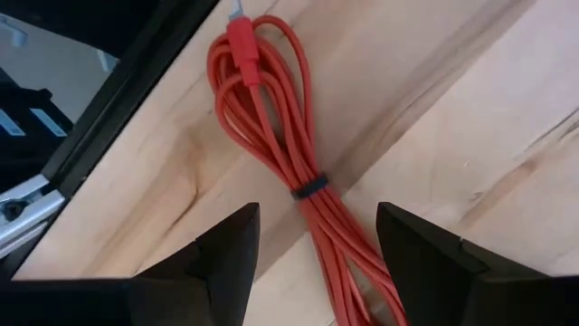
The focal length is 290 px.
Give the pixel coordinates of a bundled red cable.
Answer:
[298,154]

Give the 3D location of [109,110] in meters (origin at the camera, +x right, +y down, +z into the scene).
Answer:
(-0.084, -0.024, 0.132)

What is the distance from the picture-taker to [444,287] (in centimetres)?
6.7

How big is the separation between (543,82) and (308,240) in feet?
0.34

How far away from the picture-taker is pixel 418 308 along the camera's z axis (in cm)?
7.8

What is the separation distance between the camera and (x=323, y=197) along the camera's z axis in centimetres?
10.8

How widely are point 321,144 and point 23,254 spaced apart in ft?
0.53

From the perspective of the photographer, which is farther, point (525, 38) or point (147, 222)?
point (147, 222)

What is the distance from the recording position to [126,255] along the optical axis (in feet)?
0.45

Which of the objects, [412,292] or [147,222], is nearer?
[412,292]

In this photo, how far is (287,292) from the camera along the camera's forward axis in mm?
125

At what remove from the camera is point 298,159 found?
4.21 inches

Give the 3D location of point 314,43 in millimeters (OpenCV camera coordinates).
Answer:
(7, -47, 115)

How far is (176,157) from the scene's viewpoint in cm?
12.9

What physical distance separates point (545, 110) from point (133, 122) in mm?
164

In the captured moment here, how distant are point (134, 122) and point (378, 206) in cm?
11.1

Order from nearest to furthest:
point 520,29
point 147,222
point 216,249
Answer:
point 216,249 < point 520,29 < point 147,222

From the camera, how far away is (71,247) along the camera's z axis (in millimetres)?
144
